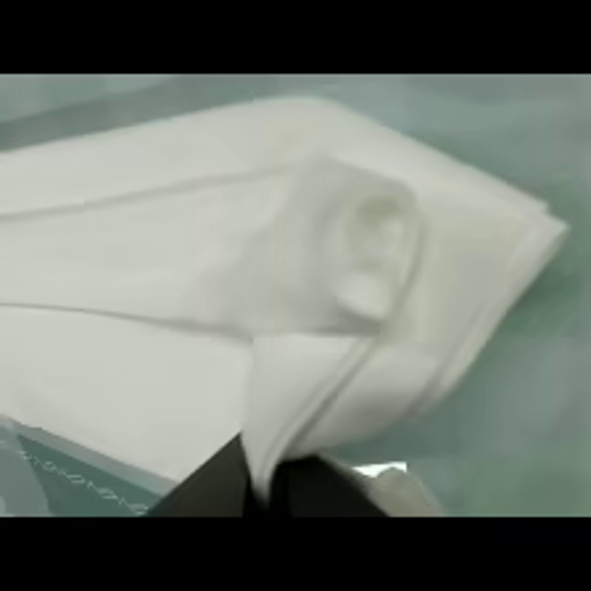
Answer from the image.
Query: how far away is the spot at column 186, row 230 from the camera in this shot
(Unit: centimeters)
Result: Close to 22.1 cm.
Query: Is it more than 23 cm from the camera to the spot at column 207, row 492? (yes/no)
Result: no
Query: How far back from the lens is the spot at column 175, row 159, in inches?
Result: The spot at column 175, row 159 sits about 8.4 in away.
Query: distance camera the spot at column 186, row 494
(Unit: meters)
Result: The spot at column 186, row 494 sits about 0.142 m away.
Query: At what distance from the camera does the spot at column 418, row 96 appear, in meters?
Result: 0.155 m from the camera.
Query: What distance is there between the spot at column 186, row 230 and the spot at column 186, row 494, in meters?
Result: Just about 0.109 m.
